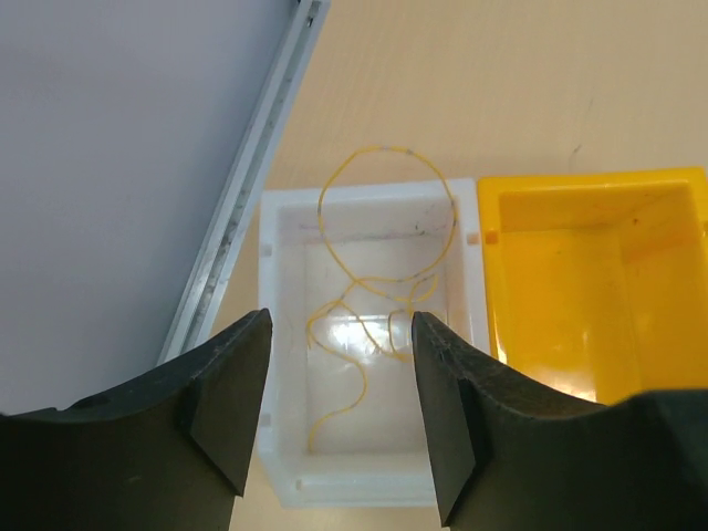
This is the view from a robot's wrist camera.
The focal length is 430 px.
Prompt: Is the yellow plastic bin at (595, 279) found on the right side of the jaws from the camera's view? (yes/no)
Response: yes

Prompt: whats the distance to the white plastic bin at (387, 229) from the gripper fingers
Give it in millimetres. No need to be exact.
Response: roughly 147 mm

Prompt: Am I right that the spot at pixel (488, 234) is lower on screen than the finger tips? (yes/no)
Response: no

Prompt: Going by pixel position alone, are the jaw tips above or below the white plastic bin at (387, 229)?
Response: below

